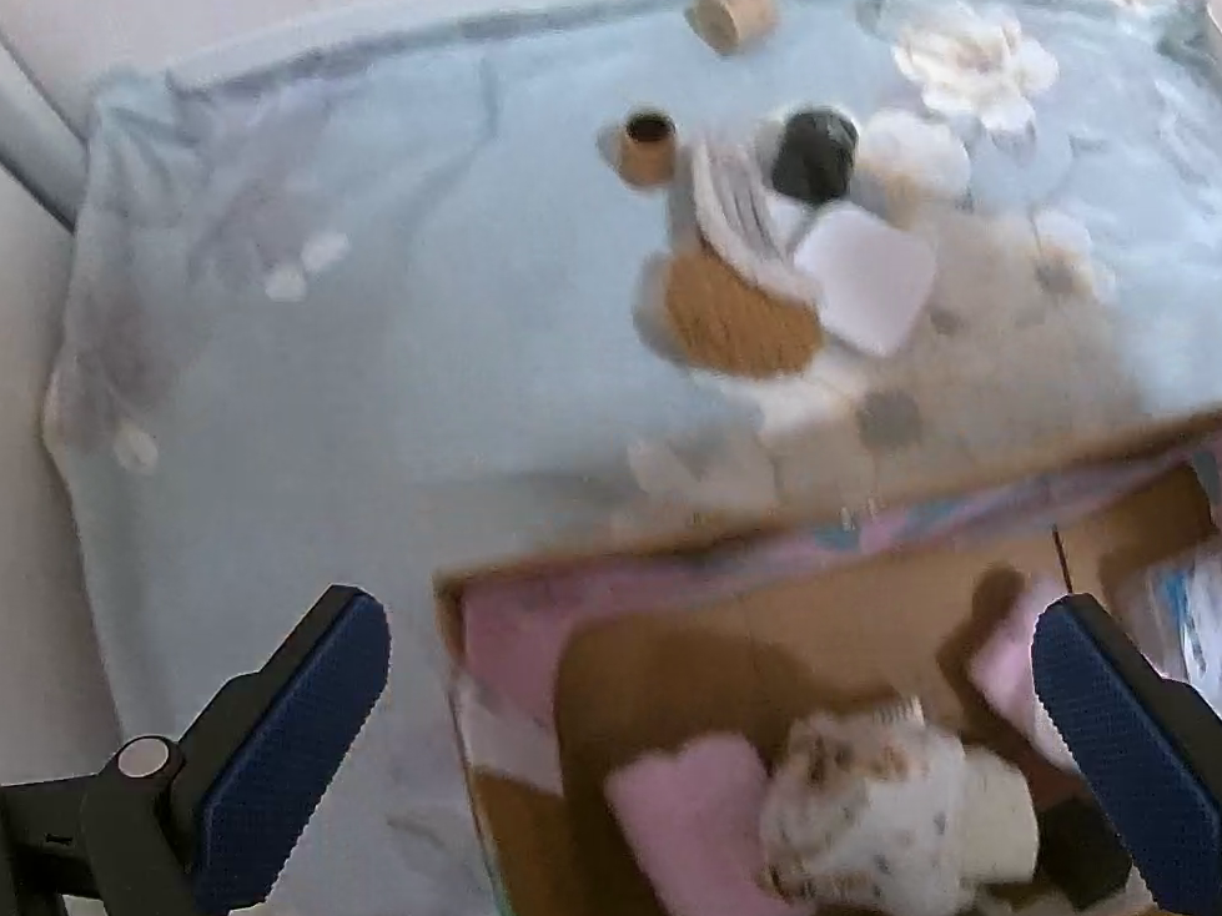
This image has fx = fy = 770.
What's the camera depth reading for the white square case @ (x=868, y=275)? A rough figure will do.
I'd say 33 cm.

